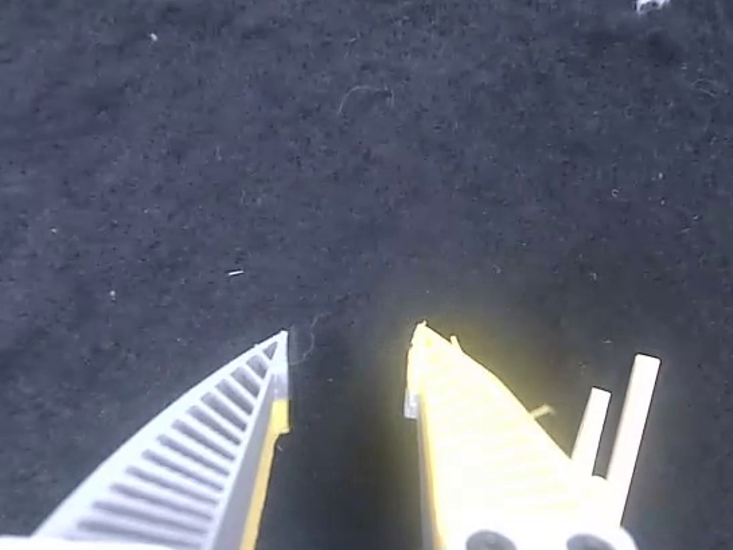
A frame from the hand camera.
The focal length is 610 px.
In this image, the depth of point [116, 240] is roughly 5 in.
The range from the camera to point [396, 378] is 6 in.
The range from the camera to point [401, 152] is 6 in.
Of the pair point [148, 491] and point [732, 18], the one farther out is point [732, 18].
